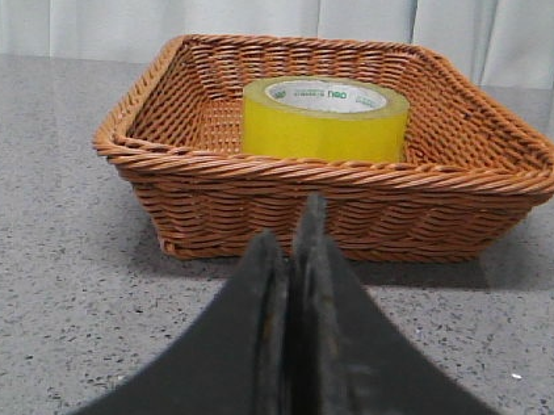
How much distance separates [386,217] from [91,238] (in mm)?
163

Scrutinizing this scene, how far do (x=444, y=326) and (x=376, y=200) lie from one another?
0.216 ft

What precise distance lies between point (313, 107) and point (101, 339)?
243 millimetres

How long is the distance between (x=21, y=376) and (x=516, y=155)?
0.895 feet

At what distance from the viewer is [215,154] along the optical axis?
11.58 inches

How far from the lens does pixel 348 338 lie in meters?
0.082

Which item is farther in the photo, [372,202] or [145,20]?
[145,20]

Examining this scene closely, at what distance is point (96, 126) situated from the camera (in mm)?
550

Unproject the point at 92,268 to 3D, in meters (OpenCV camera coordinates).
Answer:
(-0.093, 0.030, 0.335)

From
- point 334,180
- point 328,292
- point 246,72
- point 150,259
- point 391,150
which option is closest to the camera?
point 328,292

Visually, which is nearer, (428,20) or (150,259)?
(150,259)

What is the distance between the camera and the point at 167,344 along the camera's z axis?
28.2cm

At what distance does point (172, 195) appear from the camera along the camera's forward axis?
1.013 feet

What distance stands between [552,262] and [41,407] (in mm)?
274

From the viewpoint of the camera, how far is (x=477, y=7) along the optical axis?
746mm

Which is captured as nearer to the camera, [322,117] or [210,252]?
[210,252]

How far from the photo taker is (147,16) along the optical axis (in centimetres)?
74.7

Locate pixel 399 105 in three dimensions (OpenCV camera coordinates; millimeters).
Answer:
(80, -66, 411)

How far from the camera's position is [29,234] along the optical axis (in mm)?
365

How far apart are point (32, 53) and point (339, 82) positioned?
18.20 inches

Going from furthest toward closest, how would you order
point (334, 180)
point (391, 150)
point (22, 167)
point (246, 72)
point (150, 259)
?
1. point (246, 72)
2. point (22, 167)
3. point (391, 150)
4. point (150, 259)
5. point (334, 180)

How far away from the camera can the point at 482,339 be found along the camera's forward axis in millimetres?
298

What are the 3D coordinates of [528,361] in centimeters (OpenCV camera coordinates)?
(10.8, 6.6, 28.5)
